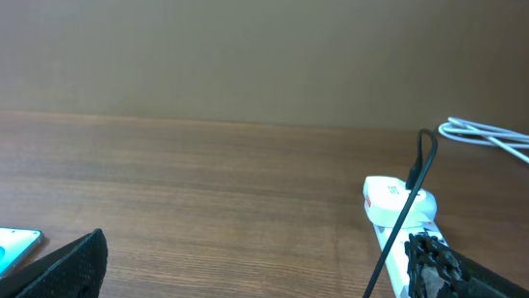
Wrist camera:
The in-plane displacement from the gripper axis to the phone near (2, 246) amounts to 26.7 centimeters left and 16.9 centimeters down.
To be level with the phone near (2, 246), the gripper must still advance 17.2 centimeters.
